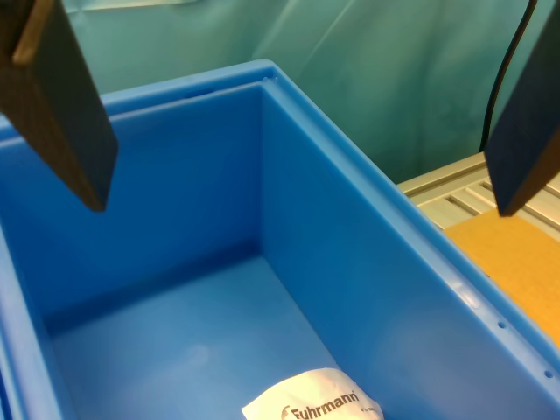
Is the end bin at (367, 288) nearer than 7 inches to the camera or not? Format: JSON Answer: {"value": false}
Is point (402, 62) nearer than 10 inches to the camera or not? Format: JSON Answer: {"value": false}
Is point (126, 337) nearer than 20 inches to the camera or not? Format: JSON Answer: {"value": true}
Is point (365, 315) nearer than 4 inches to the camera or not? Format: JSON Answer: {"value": false}
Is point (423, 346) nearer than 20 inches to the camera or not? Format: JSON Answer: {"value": true}
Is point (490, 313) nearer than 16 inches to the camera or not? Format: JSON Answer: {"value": true}
